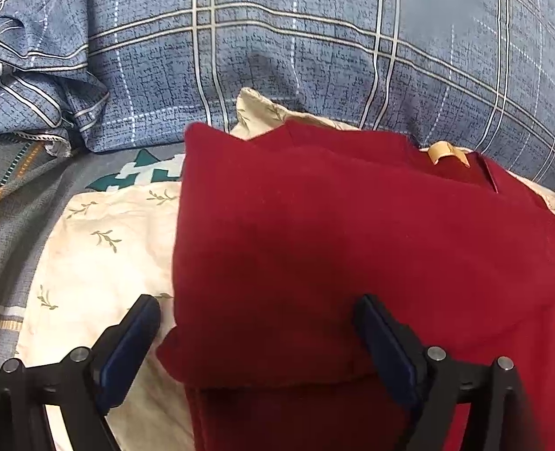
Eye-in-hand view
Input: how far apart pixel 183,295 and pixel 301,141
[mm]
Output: ~129 mm.
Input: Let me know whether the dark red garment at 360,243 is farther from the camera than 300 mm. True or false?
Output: False.
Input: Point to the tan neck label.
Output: 445,152
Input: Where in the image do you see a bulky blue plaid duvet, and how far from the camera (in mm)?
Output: 271,42, 173 mm
